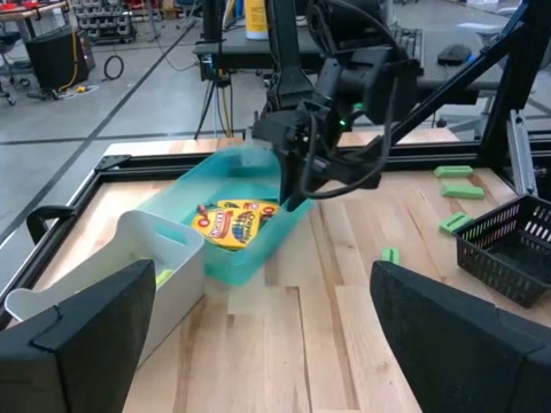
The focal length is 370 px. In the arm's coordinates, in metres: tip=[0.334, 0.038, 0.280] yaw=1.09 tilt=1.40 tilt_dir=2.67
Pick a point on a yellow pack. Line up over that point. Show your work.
Yellow pack: at (227, 225)
Where the gripper would land: below the image
Gap right in the image ≈ -0.030 m
Gap up in the image ≈ 0.368 m
Image right, in the arm's axes = (cos(yaw), sin(yaw)) = (cos(1.09), sin(1.09)) = (0.462, 0.887)
Image up, in the arm's axes = (-sin(yaw), cos(yaw)) = (-0.887, 0.462)
Move = gap right × image right + gap up × image up = -0.030 × (0.462, 0.887) + 0.368 × (-0.887, 0.462) = (-0.340, 0.143) m
New position = tip + move = (0.334, 0.038) + (-0.340, 0.143) = (-0.006, 0.181) m
Distance to move = √((-0.340)² + 0.143²) = 0.369 m
Lined up before moving (within 0.02 m)? 0.369 ≥ 0.02, so no
